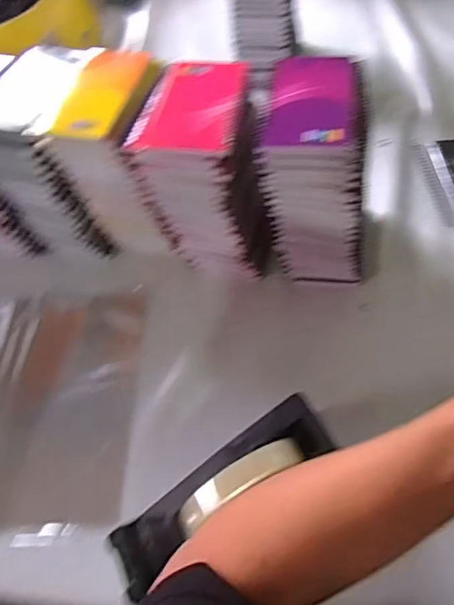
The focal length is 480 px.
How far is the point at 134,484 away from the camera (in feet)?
1.772

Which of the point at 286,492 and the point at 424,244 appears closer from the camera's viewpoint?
the point at 286,492

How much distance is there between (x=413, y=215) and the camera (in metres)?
0.624

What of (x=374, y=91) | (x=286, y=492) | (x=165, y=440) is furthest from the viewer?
(x=374, y=91)

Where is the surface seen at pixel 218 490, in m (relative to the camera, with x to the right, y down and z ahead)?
(-0.003, 0.140, 0.413)

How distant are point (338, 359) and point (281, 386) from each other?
7.4cm

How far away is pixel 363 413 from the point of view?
55.8 centimetres

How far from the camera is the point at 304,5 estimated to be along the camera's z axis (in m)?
0.844

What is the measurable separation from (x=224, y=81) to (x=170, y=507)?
1.280 feet

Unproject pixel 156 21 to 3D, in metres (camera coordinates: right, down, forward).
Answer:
(-0.148, -0.583, 0.938)

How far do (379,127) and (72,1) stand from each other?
0.570 metres

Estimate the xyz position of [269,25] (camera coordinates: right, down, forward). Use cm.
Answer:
(6.3, -42.6, 67.8)

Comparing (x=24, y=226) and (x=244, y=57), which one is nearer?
(x=24, y=226)

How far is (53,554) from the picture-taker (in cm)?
55.3

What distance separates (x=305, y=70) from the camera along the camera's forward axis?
0.436 m

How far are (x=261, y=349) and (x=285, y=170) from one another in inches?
9.25

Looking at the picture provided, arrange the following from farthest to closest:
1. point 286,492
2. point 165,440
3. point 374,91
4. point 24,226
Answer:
point 374,91 → point 24,226 → point 165,440 → point 286,492

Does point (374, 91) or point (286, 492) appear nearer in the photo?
point (286, 492)

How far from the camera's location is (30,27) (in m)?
0.746

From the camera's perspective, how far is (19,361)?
622 millimetres

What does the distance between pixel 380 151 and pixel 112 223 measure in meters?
0.394

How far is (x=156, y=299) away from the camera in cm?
62.0

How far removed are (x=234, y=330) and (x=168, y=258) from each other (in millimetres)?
131
